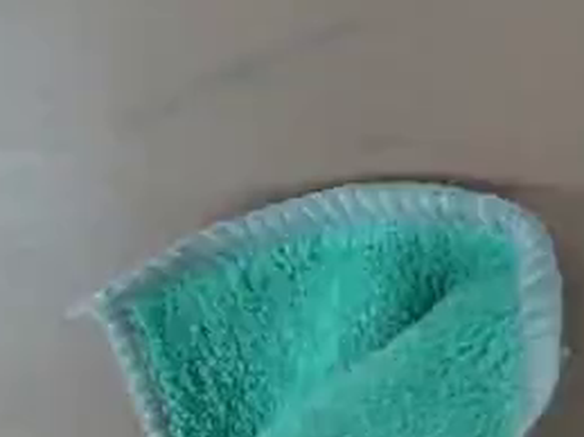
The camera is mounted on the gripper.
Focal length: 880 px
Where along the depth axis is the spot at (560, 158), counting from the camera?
120 millimeters
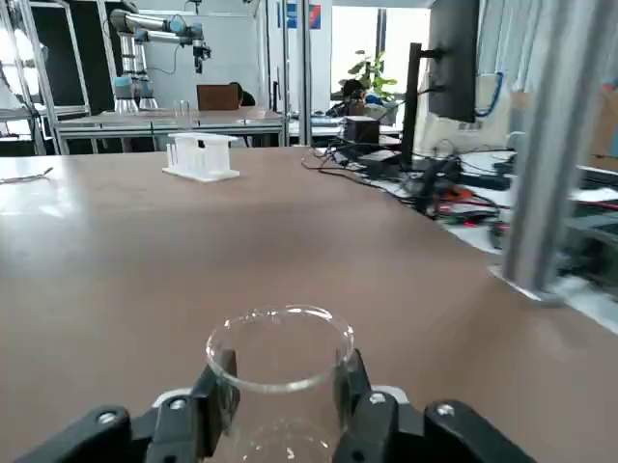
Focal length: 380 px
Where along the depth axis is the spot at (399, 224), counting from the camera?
588 millimeters
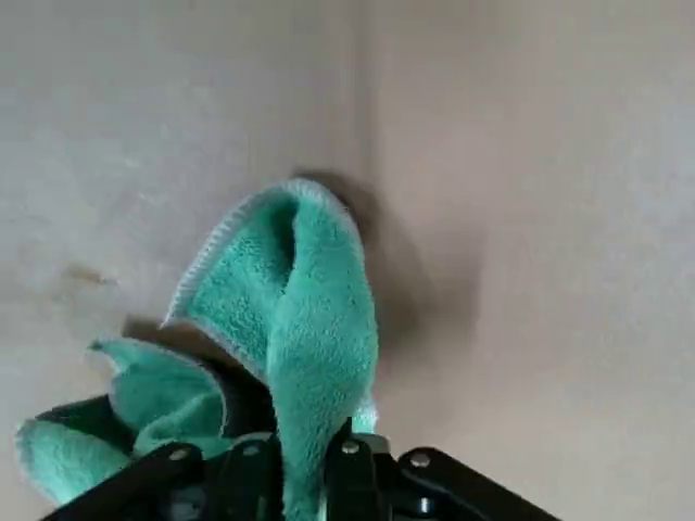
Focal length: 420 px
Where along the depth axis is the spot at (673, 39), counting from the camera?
86 millimeters
